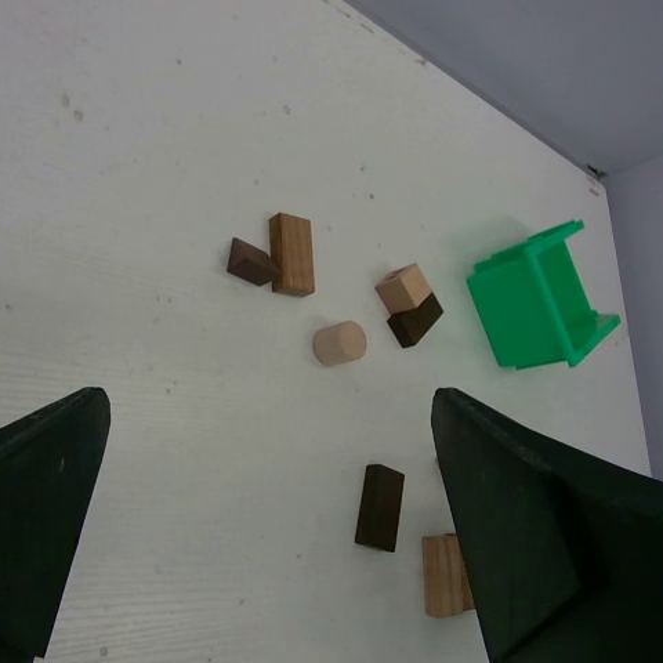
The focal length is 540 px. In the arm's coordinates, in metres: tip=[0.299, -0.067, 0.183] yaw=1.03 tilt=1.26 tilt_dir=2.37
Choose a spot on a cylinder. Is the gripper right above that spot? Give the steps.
Cylinder: pixel (339, 344)
Spot straight below the gripper: (76, 474)
Offset right in the picture: about 0.165 m
Offset up in the picture: about 0.099 m
Picture right, in the arm's axes = (cos(yaw), sin(yaw)) = (cos(1.03), sin(1.03)) = (0.515, 0.857)
Picture up, in the arm's axes = (-sin(yaw), cos(yaw)) = (-0.857, 0.515)
Move = offset right * picture right + offset up * picture up = 0.165 * (0.515, 0.857) + 0.099 * (-0.857, 0.515) = (0.000, 0.192) m
Goal = tip + move = (0.299, -0.067) + (0.000, 0.192) = (0.299, 0.125) m
Distance to move = sqrt(0.000^2 + 0.192^2) = 0.192 m
Lined up (within 0.02 m)? 0.192 >= 0.02, so no
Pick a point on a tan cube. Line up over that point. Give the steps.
Tan cube: pixel (404, 289)
Spot straight below the gripper: (76, 474)
Offset right in the picture: about 0.234 m
Offset up in the picture: about 0.160 m
Picture right, in the arm's axes = (cos(yaw), sin(yaw)) = (cos(1.03), sin(1.03)) = (0.515, 0.857)
Picture up, in the arm's axes = (-sin(yaw), cos(yaw)) = (-0.857, 0.515)
Move = offset right * picture right + offset up * picture up = 0.234 * (0.515, 0.857) + 0.160 * (-0.857, 0.515) = (-0.017, 0.283) m
Goal = tip + move = (0.299, -0.067) + (-0.017, 0.283) = (0.282, 0.216) m
Distance to move = sqrt((-0.017)^2 + 0.283^2) = 0.284 m
Lined up before moving (within 0.02 m)? 0.284 >= 0.02, so no
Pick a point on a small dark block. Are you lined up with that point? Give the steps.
Small dark block: pixel (383, 486)
Spot straight below the gripper: (76, 474)
Offset right in the picture: about 0.225 m
Offset up in the picture: about 0.002 m
Picture right, in the arm's axes = (cos(yaw), sin(yaw)) = (cos(1.03), sin(1.03)) = (0.515, 0.857)
Picture up, in the arm's axes = (-sin(yaw), cos(yaw)) = (-0.857, 0.515)
Move = offset right * picture right + offset up * picture up = 0.225 * (0.515, 0.857) + 0.002 * (-0.857, 0.515) = (0.114, 0.194) m
Goal = tip + move = (0.299, -0.067) + (0.114, 0.194) = (0.413, 0.127) m
Distance to move = sqrt(0.114^2 + 0.194^2) = 0.225 m
Lined up (within 0.02 m)? 0.225 >= 0.02, so no
